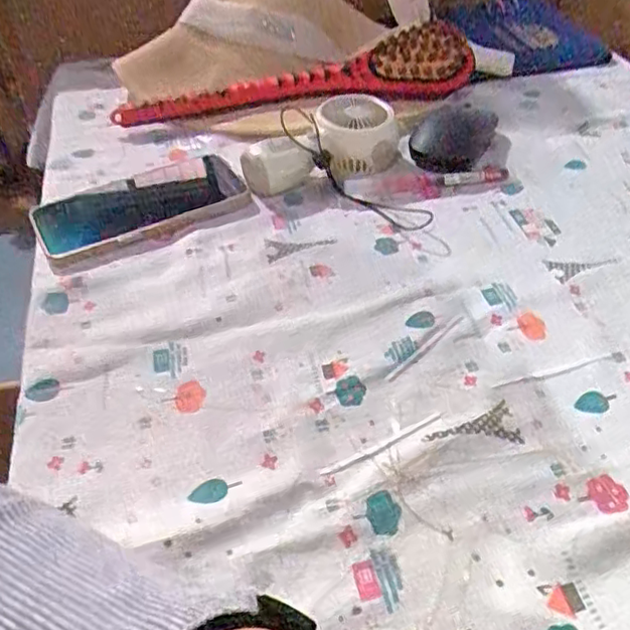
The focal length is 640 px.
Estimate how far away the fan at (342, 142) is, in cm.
51.0
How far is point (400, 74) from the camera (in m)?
0.56
